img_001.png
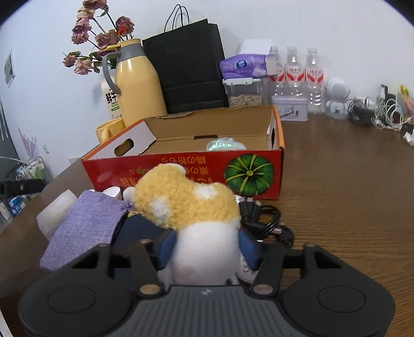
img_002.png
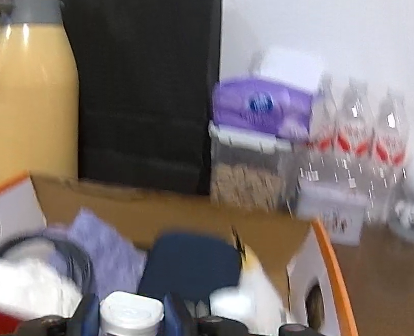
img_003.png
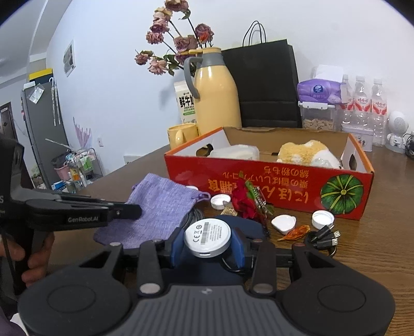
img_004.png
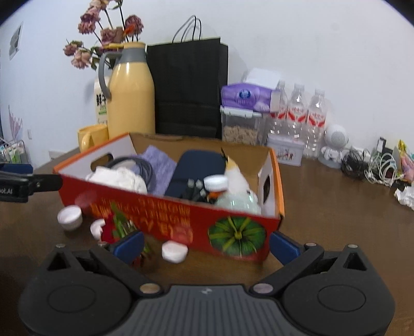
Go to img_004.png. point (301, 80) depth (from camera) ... 480 mm
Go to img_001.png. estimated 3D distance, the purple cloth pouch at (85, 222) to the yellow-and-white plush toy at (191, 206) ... 166 mm
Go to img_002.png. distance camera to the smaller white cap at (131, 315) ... 120 mm
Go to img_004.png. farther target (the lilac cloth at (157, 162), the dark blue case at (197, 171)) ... the lilac cloth
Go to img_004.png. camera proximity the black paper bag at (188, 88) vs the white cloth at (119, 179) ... the white cloth
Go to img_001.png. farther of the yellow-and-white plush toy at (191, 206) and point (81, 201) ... point (81, 201)
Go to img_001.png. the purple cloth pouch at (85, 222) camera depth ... 210 mm
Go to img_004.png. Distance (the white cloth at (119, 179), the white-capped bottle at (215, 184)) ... 145 mm
